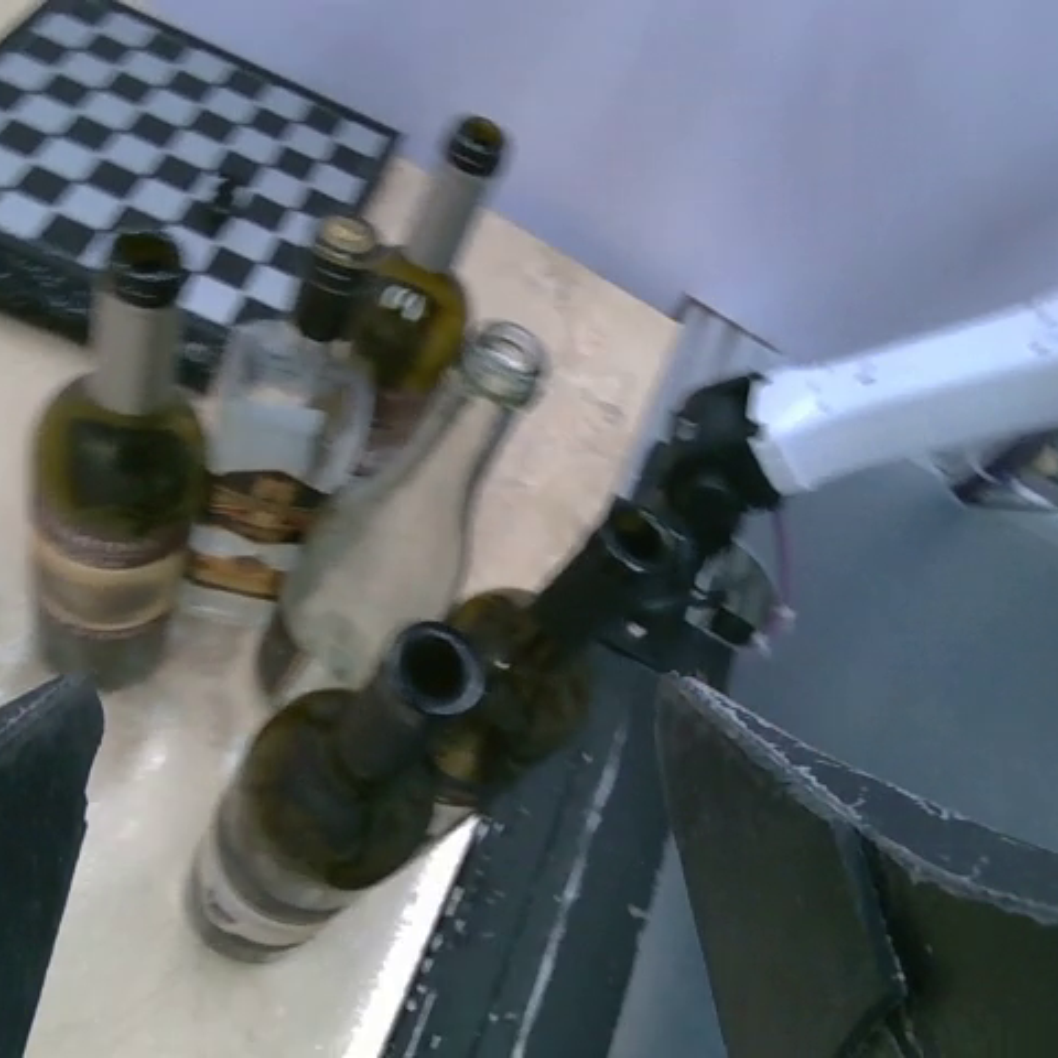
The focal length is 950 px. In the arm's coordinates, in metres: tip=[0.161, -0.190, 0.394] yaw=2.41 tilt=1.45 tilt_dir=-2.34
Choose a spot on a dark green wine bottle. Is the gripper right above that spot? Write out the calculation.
Dark green wine bottle: at (532, 629)
Going straight down, the gripper lands at: (164, 1022)
Offset right in the image: about 0.103 m
Offset up in the image: about 0.113 m
Image right, in the arm's axes = (cos(yaw), sin(yaw)) = (cos(2.41), sin(2.41)) = (-0.744, 0.668)
Image up, in the arm's axes = (-sin(yaw), cos(yaw)) = (-0.668, -0.744)
Move = offset right * image right + offset up * image up = 0.103 * (-0.744, 0.668) + 0.113 * (-0.668, -0.744) = (-0.152, -0.015) m
Target = tip + move = (0.161, -0.190) + (-0.152, -0.015) = (0.009, -0.205) m
Distance to move = sqrt((-0.152)^2 + (-0.015)^2) = 0.153 m
Lined up (within 0.02 m)? 0.153 >= 0.02, so no
